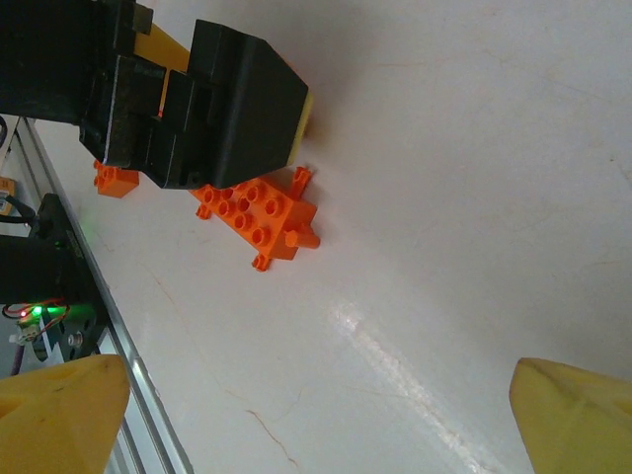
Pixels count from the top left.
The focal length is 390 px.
- Give me the side offset to the orange studded plate at (259, 211), measured from the fingertips. Measure in cm.
= left by 3.1
- Tell me how much farther the gripper must advance to line up with the orange studded plate at (259, 211). Measure in cm. Just the number.
= 11.4
